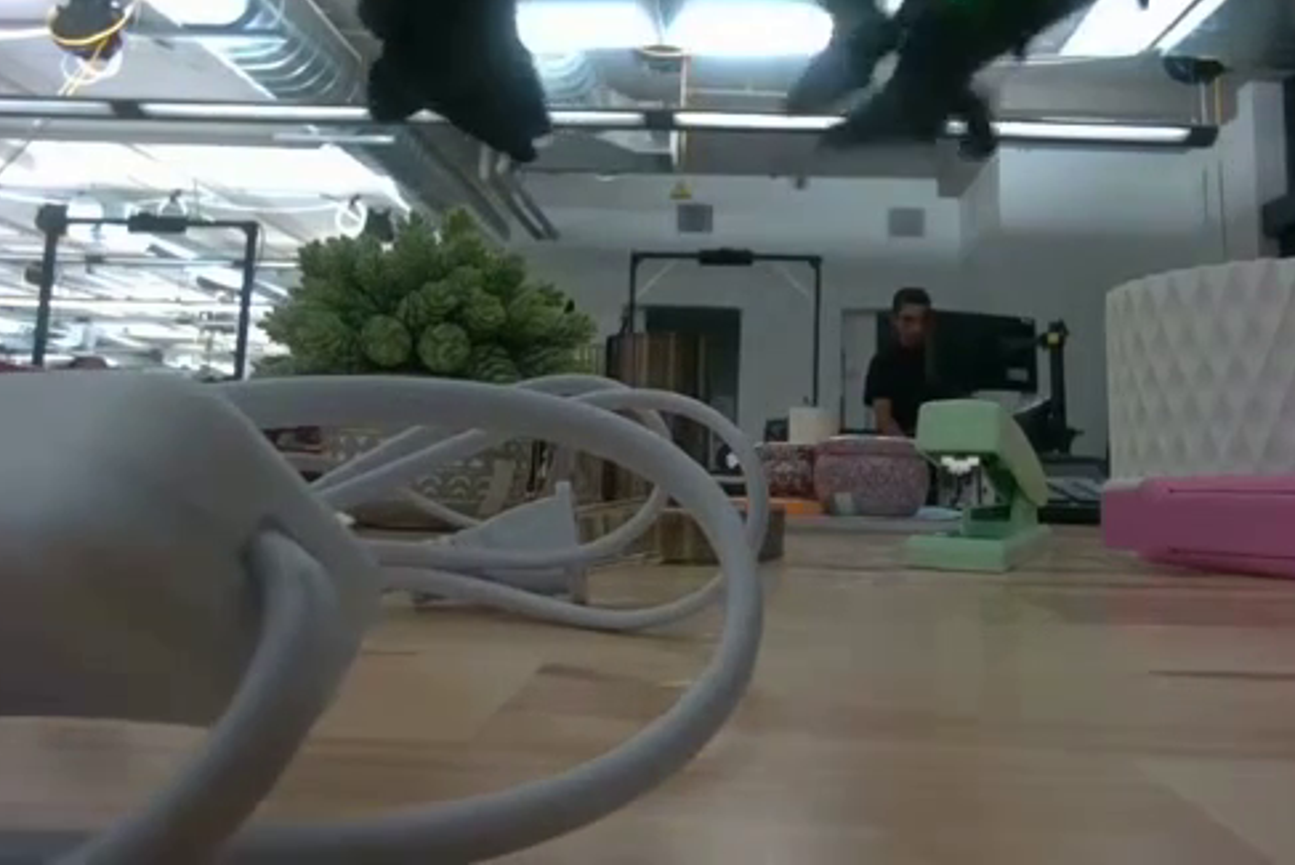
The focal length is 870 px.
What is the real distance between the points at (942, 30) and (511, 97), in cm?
24.9
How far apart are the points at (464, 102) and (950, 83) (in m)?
0.281
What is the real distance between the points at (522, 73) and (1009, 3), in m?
0.266
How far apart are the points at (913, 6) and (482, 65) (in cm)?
25.7
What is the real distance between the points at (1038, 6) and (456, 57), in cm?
30.8
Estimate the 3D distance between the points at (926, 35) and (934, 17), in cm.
1.1
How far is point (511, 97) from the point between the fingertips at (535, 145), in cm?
2.8
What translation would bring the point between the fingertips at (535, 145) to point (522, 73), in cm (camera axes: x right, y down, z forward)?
-0.2, -2.8, -2.0
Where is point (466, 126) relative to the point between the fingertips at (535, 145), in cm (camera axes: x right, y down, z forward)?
-3.7, -1.2, 0.8
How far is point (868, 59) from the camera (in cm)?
50.5
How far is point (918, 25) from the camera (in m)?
0.500
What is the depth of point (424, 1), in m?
0.376
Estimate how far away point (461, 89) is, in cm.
43.6
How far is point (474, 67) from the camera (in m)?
0.396
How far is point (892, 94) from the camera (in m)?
0.570
